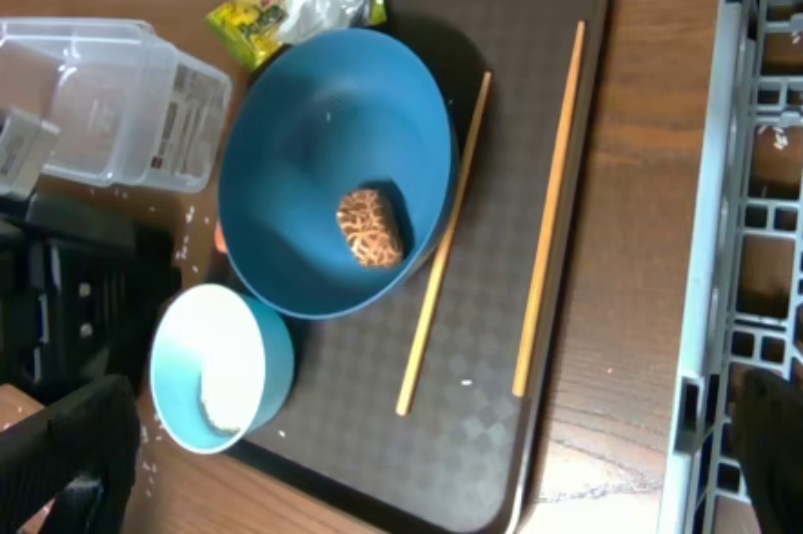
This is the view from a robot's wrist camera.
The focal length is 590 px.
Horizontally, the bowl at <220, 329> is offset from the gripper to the left.
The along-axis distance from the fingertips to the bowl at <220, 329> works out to 31 cm.
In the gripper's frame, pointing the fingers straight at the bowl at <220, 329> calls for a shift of 17 cm to the left and 21 cm down.
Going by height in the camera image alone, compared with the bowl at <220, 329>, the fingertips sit lower.
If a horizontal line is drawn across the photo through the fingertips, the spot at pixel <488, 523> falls below it.
